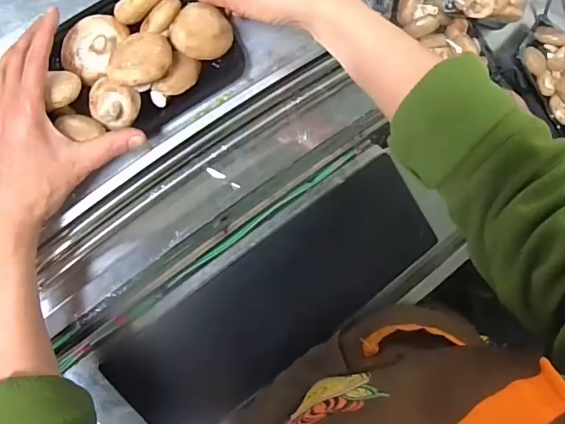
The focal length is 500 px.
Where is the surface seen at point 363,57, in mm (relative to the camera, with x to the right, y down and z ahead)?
(58, -115, 357)

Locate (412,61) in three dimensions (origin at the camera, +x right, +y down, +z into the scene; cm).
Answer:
(9.3, -11.0, 34.3)

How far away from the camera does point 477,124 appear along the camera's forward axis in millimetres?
313

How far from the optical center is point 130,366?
0.487 metres

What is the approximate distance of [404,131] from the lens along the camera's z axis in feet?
1.156

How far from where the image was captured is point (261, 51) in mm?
453

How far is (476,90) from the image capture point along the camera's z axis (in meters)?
0.307

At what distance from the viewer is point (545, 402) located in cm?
19.6

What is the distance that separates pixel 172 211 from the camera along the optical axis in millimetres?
441

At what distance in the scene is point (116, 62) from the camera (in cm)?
36.3

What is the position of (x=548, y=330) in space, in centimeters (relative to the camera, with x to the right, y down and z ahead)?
(16.1, 8.0, 27.6)

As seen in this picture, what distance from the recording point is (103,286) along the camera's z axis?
42.2 centimetres
